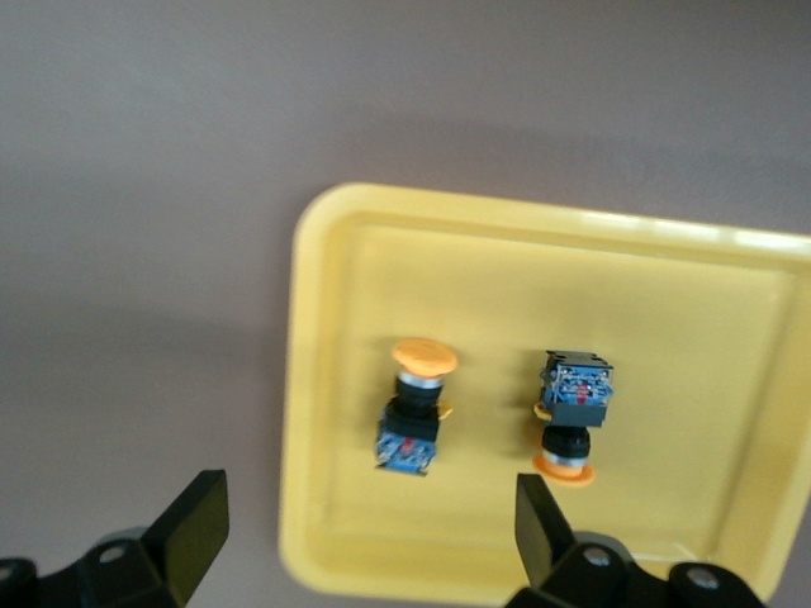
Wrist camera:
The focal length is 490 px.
1. The yellow tray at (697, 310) sideways from the fingers: how far? A rough figure will do. Reply in plain English.
The side-to-side move that centers the gripper on the yellow tray is 19 cm to the right.
2. How far in front of the tool tip does the yellow tray sit along the approach axis, ignoring sideways offset? A rough figure will do. Reply in plain English.
Projected onto the approach axis, the distance from the fingertips to the yellow tray comes to 15 cm.
3. Before grasping, in my camera's picture, do I need to go up or down to point straight at the yellow tray? Reply in plain English.
For the jaws to point directly at the yellow tray, the camera frame direction is up.
